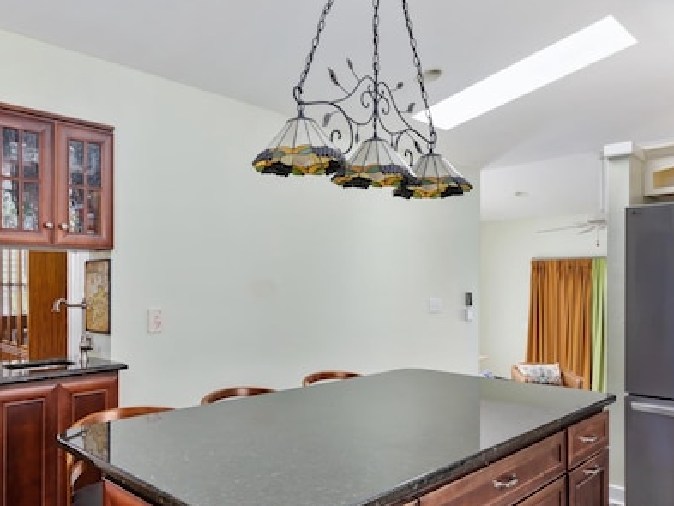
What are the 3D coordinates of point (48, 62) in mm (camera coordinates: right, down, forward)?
(-1422, -935, 2608)

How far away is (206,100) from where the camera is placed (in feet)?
10.8

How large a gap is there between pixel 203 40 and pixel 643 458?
11.5ft

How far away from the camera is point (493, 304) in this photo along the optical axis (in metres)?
9.61

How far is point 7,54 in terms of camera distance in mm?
2468

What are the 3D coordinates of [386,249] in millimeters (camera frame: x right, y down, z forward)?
(375, -19, 4487)

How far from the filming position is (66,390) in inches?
94.7

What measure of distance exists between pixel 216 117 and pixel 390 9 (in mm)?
1168

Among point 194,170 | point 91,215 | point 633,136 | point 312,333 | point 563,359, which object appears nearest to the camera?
point 91,215

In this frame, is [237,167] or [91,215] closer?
[91,215]

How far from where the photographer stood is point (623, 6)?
9.61ft

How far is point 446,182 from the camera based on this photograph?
7.14 feet

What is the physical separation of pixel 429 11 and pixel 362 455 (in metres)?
2.30

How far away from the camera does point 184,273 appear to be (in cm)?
309

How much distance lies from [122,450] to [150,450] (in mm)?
72

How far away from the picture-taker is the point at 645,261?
11.7 feet

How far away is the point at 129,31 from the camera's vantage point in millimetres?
2609

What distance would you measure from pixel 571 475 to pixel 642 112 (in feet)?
9.86

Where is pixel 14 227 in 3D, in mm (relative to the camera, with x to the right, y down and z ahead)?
(-1499, -120, 2402)

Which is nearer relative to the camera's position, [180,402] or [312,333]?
[180,402]

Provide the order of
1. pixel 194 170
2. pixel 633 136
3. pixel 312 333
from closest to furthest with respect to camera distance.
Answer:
pixel 194 170 → pixel 312 333 → pixel 633 136

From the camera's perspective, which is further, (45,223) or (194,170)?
(194,170)

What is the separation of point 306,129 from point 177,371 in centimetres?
176
